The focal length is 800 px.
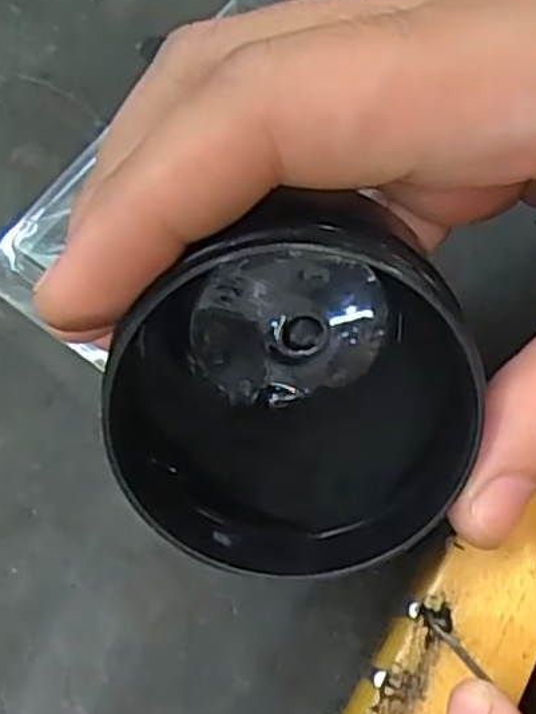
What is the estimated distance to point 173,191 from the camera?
124 mm

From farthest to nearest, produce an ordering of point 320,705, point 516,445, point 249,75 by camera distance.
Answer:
point 320,705 → point 516,445 → point 249,75

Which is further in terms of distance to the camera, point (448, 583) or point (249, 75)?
point (448, 583)

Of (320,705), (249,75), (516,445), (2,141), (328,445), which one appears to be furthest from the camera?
(2,141)

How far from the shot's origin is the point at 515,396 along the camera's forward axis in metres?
0.144

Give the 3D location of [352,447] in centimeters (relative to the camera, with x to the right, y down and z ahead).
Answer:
(1.9, 2.0, 17.7)

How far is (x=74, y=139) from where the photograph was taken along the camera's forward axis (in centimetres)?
26.6

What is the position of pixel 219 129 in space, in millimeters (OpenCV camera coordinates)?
(-7, -34, 121)

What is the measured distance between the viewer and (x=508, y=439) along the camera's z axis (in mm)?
143

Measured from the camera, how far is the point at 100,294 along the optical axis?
5.20 inches

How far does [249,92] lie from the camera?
11.9 cm

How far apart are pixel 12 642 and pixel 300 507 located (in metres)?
0.091

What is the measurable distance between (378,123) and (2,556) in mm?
161

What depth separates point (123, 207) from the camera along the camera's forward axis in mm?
126

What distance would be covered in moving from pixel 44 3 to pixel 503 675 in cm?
26.1

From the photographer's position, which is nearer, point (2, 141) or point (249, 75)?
point (249, 75)

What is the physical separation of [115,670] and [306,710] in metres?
0.049

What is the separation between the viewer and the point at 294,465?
0.178 meters

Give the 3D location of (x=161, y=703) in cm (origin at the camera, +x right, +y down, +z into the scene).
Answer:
(-2.6, 8.6, 20.5)

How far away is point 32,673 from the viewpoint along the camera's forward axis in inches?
8.30

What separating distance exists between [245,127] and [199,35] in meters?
0.033

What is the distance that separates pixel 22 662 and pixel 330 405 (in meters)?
0.106
